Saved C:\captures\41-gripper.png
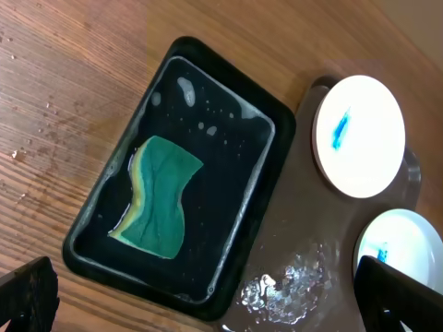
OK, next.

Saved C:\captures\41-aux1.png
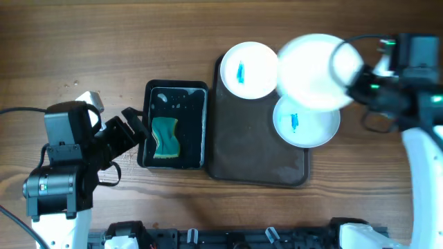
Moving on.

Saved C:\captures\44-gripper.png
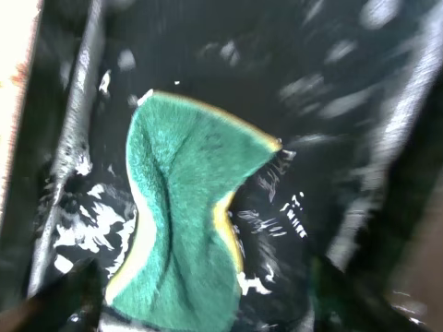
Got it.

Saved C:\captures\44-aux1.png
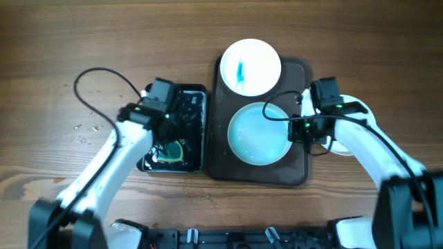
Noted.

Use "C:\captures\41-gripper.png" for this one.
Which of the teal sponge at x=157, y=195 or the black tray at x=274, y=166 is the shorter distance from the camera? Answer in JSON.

{"answer": "teal sponge"}

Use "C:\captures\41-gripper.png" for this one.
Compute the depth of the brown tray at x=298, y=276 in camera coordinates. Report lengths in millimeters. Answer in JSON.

{"answer_mm": 419}

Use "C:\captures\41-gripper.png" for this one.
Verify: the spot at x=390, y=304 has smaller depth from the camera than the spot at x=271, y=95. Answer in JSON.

{"answer": true}

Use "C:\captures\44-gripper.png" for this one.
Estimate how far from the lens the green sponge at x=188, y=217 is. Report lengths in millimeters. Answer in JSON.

{"answer_mm": 145}

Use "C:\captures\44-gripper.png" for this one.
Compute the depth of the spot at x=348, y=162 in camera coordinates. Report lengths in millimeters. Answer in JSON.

{"answer_mm": 174}

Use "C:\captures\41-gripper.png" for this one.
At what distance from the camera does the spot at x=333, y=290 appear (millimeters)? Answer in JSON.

{"answer_mm": 446}

